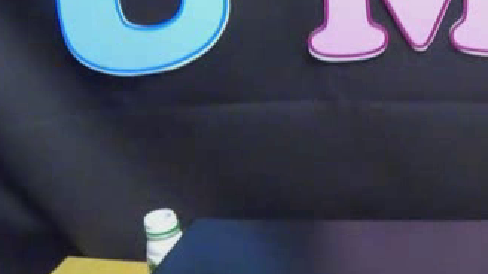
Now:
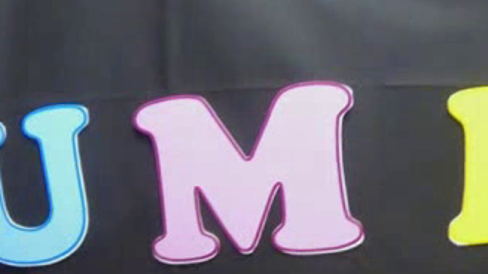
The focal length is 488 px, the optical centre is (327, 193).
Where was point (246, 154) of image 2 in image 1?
out of view
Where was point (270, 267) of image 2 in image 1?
[437, 74]
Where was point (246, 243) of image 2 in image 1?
[420, 38]
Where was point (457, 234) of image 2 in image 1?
out of view
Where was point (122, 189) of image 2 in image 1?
out of view
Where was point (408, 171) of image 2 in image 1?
out of view
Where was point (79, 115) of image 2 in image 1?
out of view
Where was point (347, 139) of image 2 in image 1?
out of view
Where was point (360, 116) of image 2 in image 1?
out of view
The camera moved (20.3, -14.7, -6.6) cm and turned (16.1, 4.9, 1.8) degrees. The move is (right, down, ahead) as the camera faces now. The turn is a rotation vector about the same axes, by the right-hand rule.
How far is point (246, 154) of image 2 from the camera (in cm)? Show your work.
Match in image 1: out of view, so can't triangulate
Depth by eye ≈ 76.1 cm
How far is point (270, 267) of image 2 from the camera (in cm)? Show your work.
Match in image 1: (437, 74)
Lens distortion: too large to triangulate
Depth by eye ≈ 79.3 cm
